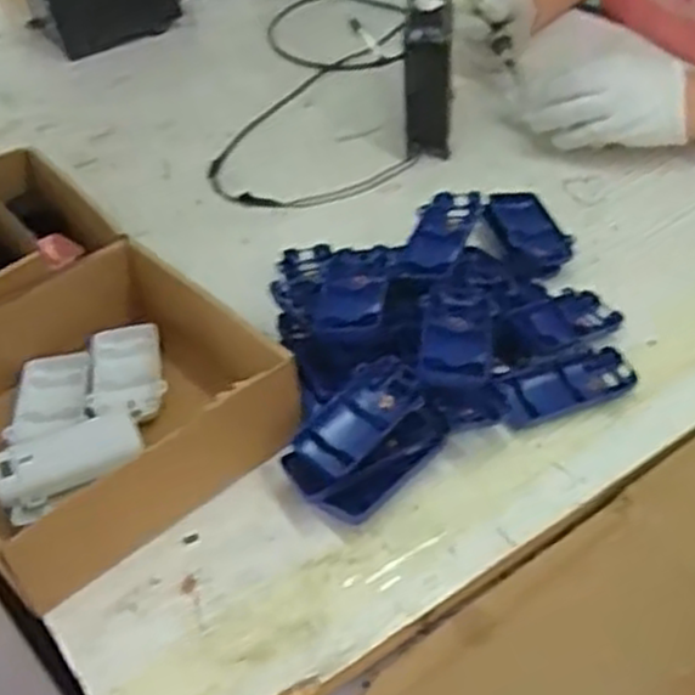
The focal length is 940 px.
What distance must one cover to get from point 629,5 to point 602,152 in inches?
12.08

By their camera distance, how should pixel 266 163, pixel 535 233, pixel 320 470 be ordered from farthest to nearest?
pixel 266 163
pixel 535 233
pixel 320 470

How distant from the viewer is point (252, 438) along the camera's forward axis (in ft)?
1.969

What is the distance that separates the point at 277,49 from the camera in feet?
3.461

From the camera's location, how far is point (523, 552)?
0.559 m

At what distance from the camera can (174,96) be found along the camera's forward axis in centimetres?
99.3

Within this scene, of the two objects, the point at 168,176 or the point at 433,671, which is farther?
the point at 168,176

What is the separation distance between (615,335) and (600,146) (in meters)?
0.245

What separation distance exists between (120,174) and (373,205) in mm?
247

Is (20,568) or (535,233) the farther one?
(535,233)

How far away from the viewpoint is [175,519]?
58.5 centimetres

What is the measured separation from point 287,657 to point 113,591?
0.380ft

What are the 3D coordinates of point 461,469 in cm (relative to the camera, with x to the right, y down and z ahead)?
(7.4, 8.0, 60.5)

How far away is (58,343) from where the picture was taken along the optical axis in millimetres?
693

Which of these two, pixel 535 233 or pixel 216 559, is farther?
pixel 535 233

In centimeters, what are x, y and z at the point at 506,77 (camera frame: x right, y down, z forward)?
(16.8, -28.3, 99.9)

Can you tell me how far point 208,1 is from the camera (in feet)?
3.773

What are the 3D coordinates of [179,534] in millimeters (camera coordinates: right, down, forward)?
(-104, 116, 582)

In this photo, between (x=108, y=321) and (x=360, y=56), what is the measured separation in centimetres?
47.8

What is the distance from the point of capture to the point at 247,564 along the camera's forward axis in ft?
1.850

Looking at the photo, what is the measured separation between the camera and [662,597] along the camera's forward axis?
20.84 inches

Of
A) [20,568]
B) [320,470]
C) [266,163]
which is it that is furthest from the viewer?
[266,163]

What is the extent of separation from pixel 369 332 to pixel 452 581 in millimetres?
182
